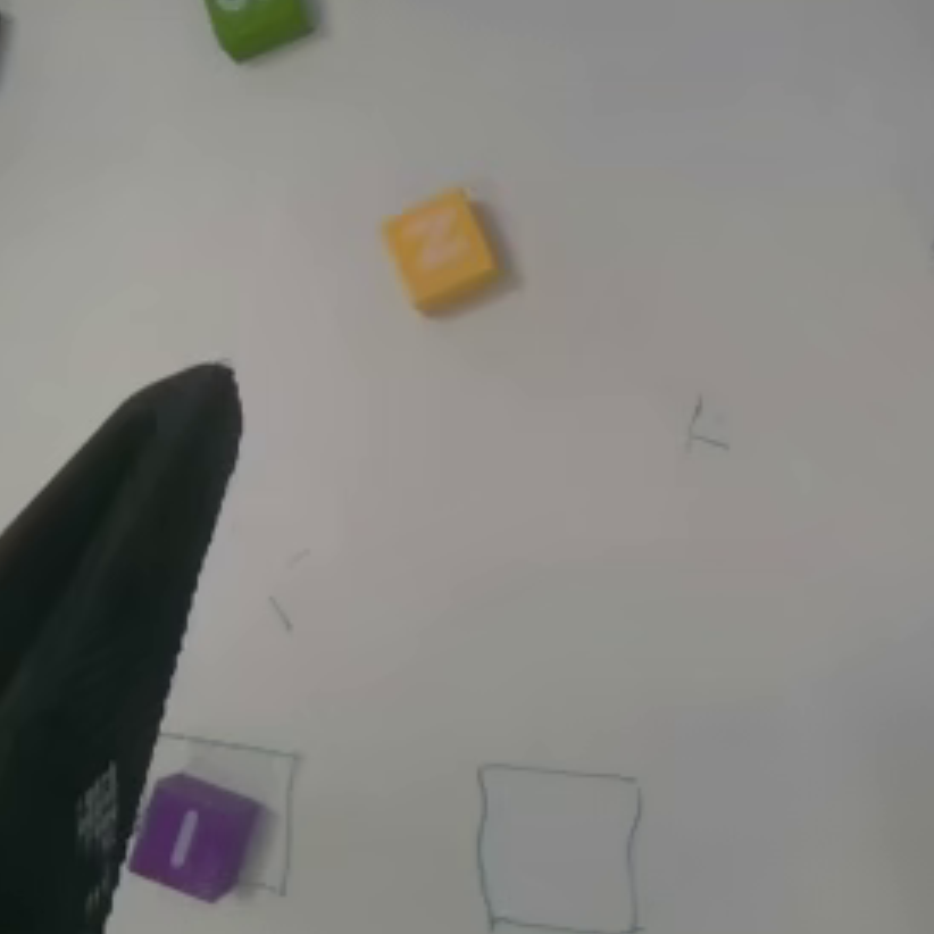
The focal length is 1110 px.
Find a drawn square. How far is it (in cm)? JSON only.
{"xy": [560, 816], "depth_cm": 34.0}
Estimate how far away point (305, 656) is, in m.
0.354
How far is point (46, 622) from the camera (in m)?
0.086
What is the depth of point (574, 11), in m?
0.369
